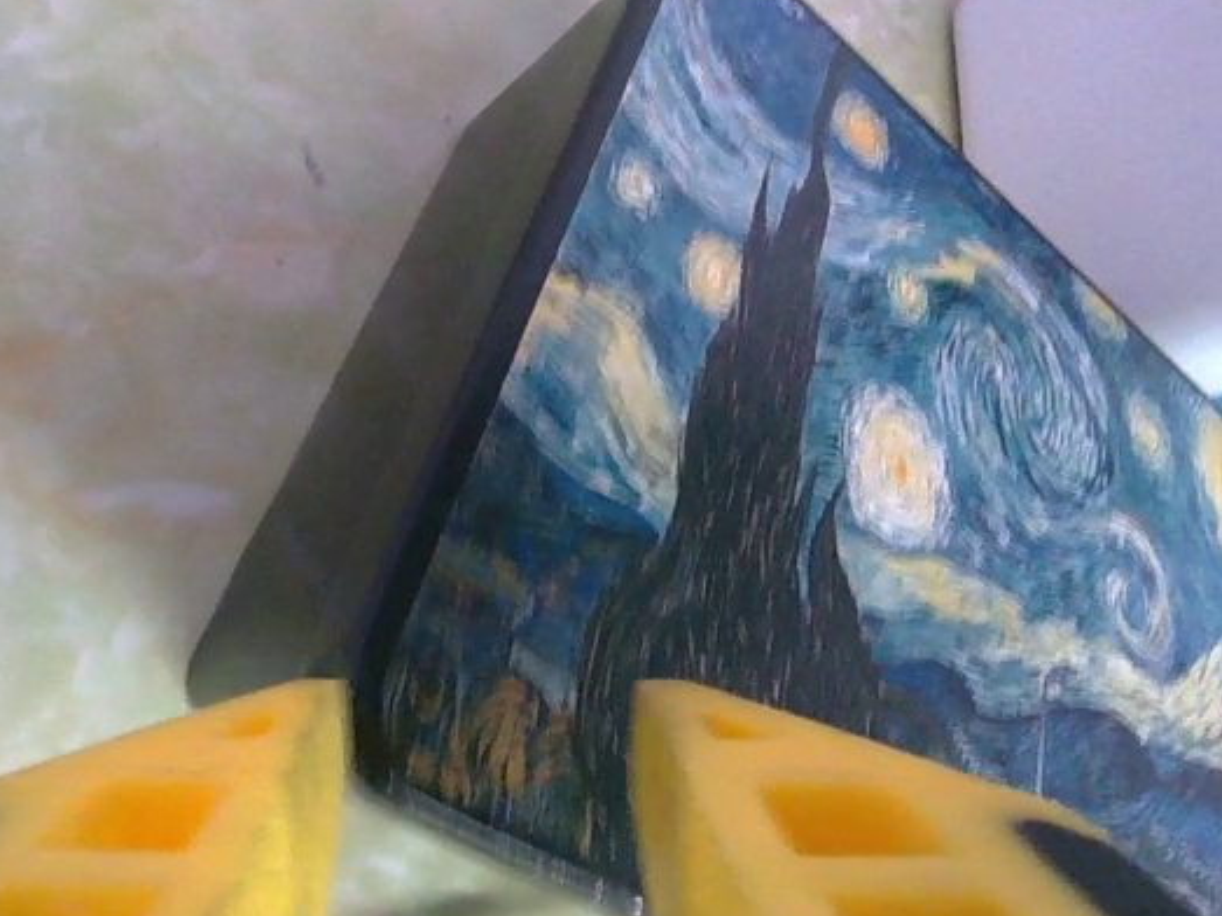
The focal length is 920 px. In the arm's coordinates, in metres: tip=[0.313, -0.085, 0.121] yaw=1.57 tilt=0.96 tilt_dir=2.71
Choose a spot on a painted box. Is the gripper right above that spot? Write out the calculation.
Painted box: at (753, 414)
Where the gripper would land: (401, 670)
Offset right in the picture: about 0.066 m
Offset up in the picture: about 0.043 m
Picture right, in the arm's axes = (cos(yaw), sin(yaw)) = (cos(1.57), sin(1.57)) = (0.001, 1.000)
Picture up, in the arm's axes = (-sin(yaw), cos(yaw)) = (-1.000, 0.001)
Move = offset right * picture right + offset up * picture up = 0.066 * (0.001, 1.000) + 0.043 * (-1.000, 0.001) = (-0.043, 0.066) m
New position = tip + move = (0.313, -0.085) + (-0.043, 0.066) = (0.270, -0.019) m
Length of the move = sqrt((-0.043)^2 + 0.066^2) = 0.079 m
Lined up (within 0.02 m)? 0.079 >= 0.02, so no
